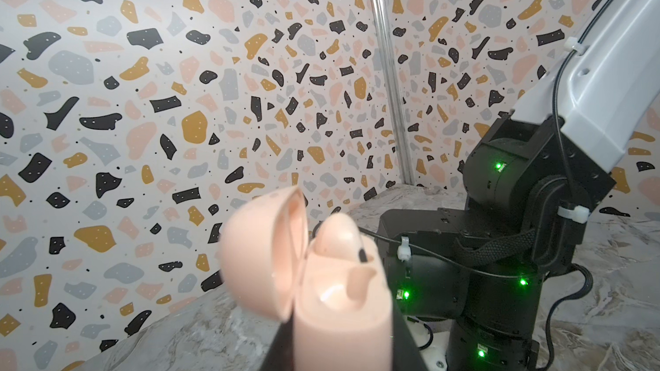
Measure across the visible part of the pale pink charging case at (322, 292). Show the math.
Actual size ≈ 3.2 cm
Endpoints: (281, 321), (378, 254)
Apparent size = √((378 - 281)² + (321 - 254)²) = 118 px
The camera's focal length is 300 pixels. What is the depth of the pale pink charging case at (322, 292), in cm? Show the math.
Depth = focal length · actual size / apparent size = 300 · 3.2 / 118 = 8.1 cm
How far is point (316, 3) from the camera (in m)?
0.830
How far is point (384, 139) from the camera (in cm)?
101.4
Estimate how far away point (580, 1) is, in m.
0.623
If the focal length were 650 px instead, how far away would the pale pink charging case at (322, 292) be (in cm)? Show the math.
Depth = focal length · actual size / apparent size = 650 · 3.2 / 118 = 17.6 cm
